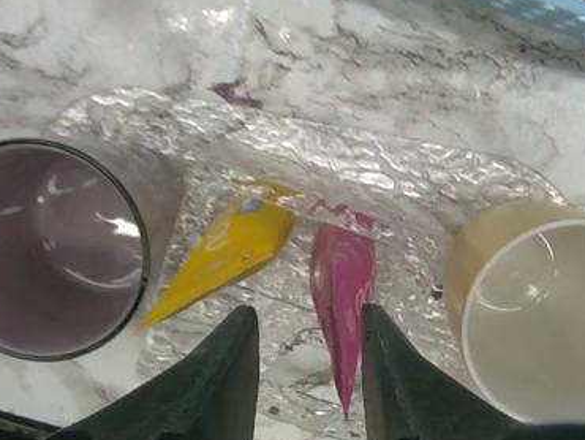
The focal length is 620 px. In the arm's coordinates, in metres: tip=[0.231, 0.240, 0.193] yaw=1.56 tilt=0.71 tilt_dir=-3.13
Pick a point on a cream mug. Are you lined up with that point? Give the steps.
Cream mug: at (562, 303)
Where the gripper would land if it went straight down: (333, 224)
Error right in the image ≈ 0.113 m
Error up in the image ≈ -0.039 m
Image right, in the arm's axes = (cos(yaw), sin(yaw)) = (cos(1.56), sin(1.56)) = (0.011, 1.000)
Image up, in the arm's axes = (-sin(yaw), cos(yaw)) = (-1.000, 0.011)
Move = error right × image right + error up × image up = 0.113 × (0.011, 1.000) + (-0.039) × (-1.000, 0.011) = (0.040, 0.113) m
Target = tip + move = (0.231, 0.240) + (0.040, 0.113) = (0.271, 0.353) m
Length of the move = √(0.040² + 0.113²) = 0.120 m
Lined up (within 0.02 m)? 0.120 ≥ 0.02, so no
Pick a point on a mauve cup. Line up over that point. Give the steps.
Mauve cup: at (46, 231)
Where the gripper would land if it went straight down: (333, 224)
Error right in the image ≈ -0.147 m
Error up in the image ≈ 0.000 m
Image right, in the arm's axes = (cos(yaw), sin(yaw)) = (cos(1.56), sin(1.56)) = (0.011, 1.000)
Image up, in the arm's axes = (-sin(yaw), cos(yaw)) = (-1.000, 0.011)
Move = error right × image right + error up × image up = -0.147 × (0.011, 1.000) + 0.000 × (-1.000, 0.011) = (-0.002, -0.147) m
Target = tip + move = (0.231, 0.240) + (-0.002, -0.147) = (0.229, 0.093) m
Length of the move = √((-0.002)² + (-0.147)²) = 0.147 m
Lined up already (within 0.02 m)? 0.147 ≥ 0.02, so no
